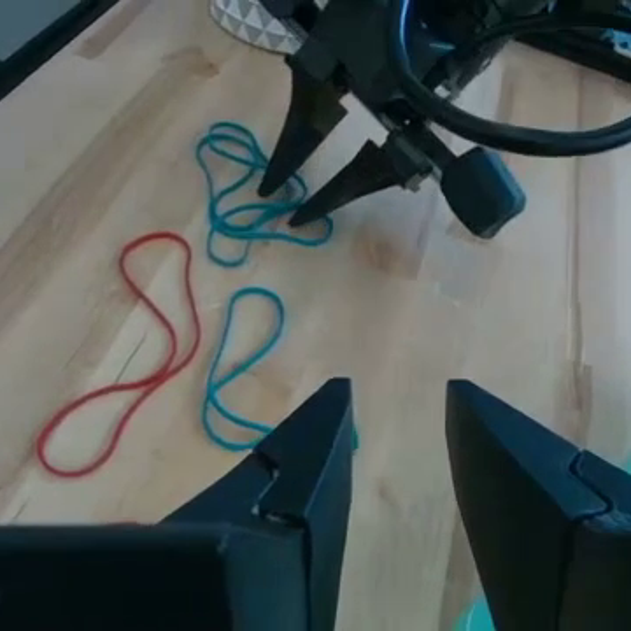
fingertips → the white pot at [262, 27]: 0.390 meters
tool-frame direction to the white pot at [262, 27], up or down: up
